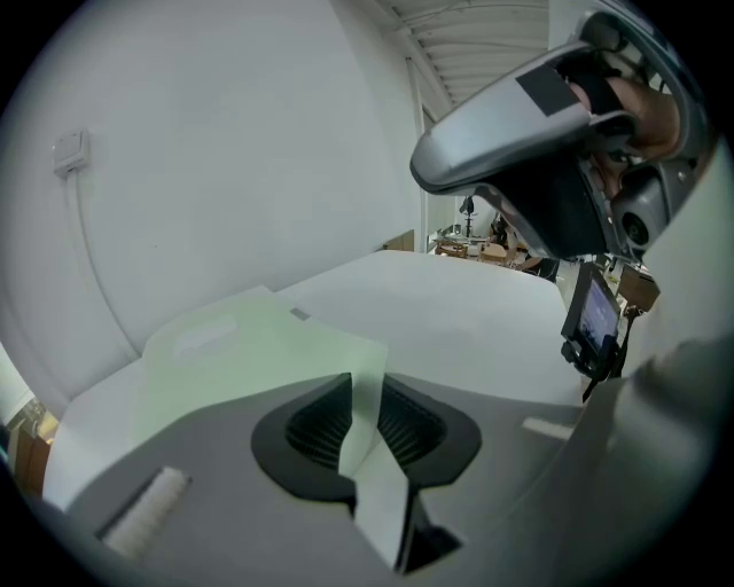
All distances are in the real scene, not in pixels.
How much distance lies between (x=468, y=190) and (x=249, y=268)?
0.522 meters

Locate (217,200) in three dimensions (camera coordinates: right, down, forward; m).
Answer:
(-0.367, -0.228, 0.326)

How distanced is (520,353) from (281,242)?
2.025ft

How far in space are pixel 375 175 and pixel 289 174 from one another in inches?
20.71

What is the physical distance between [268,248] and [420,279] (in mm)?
439

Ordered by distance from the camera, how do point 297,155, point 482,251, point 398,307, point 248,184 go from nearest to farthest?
1. point 398,307
2. point 248,184
3. point 297,155
4. point 482,251

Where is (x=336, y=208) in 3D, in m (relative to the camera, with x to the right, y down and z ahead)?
(-0.109, -0.334, 0.653)

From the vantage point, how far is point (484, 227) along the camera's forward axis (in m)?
3.445

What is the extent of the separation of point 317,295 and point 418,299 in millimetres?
226

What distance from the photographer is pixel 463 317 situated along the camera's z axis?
0.887ft

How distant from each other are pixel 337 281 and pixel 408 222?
1062 millimetres

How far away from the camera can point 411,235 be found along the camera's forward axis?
52.04 inches

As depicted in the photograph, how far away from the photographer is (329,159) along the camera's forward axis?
0.567 m

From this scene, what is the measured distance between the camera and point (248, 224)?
0.407 m

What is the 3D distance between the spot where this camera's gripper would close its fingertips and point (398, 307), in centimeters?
21.7

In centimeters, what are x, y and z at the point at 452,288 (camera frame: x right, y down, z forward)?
(20.0, -0.5, 36.3)

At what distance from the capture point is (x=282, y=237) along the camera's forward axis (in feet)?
1.639

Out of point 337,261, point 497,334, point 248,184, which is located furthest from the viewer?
point 337,261

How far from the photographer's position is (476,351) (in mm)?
203

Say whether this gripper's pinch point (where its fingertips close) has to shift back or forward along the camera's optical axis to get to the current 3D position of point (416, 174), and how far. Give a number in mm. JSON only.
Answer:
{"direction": "back", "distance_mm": 36}

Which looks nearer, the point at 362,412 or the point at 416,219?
the point at 362,412

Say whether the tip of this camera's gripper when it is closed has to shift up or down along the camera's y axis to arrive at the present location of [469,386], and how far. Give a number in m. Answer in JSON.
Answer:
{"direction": "down", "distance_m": 0.054}

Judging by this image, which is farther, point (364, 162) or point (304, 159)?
point (364, 162)

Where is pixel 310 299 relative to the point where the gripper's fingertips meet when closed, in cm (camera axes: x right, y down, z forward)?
(-12.8, -3.3, 26.9)

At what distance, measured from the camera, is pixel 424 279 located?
419mm

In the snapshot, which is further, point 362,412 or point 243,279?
point 243,279

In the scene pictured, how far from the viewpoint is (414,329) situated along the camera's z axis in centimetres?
25.9
